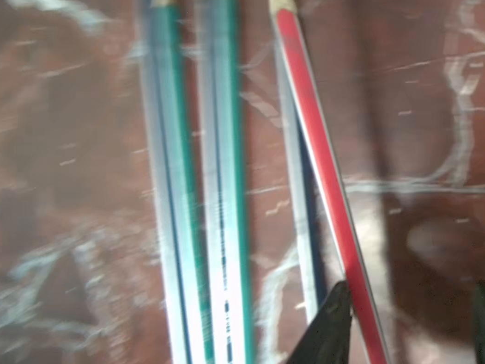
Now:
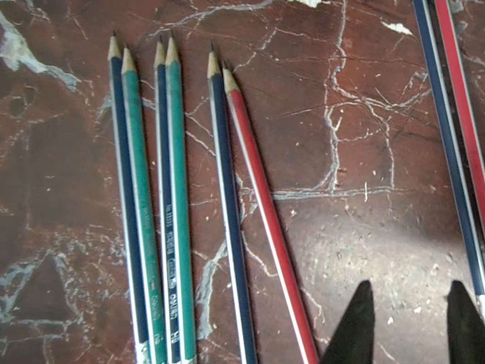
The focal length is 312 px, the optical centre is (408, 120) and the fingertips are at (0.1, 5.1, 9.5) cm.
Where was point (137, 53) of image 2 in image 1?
out of view
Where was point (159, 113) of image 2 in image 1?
[203, 63]
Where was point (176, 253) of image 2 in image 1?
[228, 257]
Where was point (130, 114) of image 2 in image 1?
[164, 65]
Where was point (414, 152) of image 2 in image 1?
out of view
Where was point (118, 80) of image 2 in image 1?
[146, 17]
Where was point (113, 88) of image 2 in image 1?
[141, 28]
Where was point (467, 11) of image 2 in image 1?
out of view
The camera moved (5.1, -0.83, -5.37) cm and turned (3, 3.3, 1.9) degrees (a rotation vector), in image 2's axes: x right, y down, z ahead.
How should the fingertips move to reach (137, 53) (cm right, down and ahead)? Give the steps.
Same point in image 1: out of view, so can't triangulate
Depth by eye ≈ 18.3 cm
Right of the camera ≈ -15.9 cm
Down from the camera ≈ -3.6 cm
From the fingertips = (right, down, depth) - fingertips = (-15.9, -3.6, 18.3) - (0.1, 5.1, 9.5) = (-16.0, -8.7, 8.8) cm
If I closed now, would that point be between the fingertips? no
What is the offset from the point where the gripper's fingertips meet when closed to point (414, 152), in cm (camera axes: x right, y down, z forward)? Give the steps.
Same point in image 1: out of view, so can't triangulate
Depth by eye ≈ 15.6 cm
Right of the camera = (x - centre x) * depth / focal length = (414 - 408) * 15.6 / 312 = 0.3 cm
Down from the camera = (y - centre y) * depth / focal length = (152 - 120) * 15.6 / 312 = 1.6 cm
From the fingertips = (right, down, depth) - fingertips = (0.3, 1.6, 15.6) - (0.1, 5.1, 9.5) = (0.2, -3.5, 6.1) cm
If I closed now, would that point be between the fingertips? no
